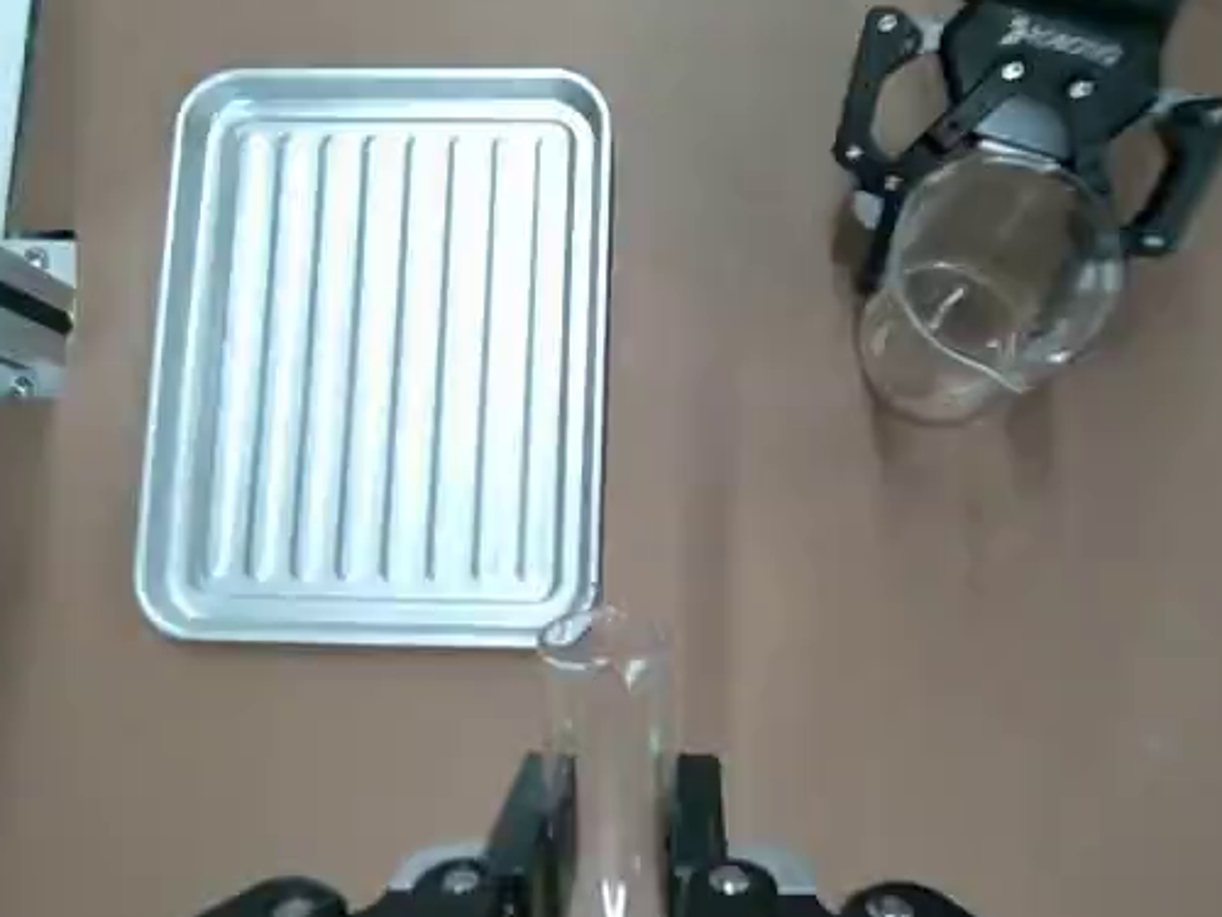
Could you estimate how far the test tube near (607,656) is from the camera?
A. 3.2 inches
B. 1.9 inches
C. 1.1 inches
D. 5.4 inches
D.
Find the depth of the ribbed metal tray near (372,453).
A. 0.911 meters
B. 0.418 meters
B.
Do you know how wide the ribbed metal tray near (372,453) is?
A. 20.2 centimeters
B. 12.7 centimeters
A.
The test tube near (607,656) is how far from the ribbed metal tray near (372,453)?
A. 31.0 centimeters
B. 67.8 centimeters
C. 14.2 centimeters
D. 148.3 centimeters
A.
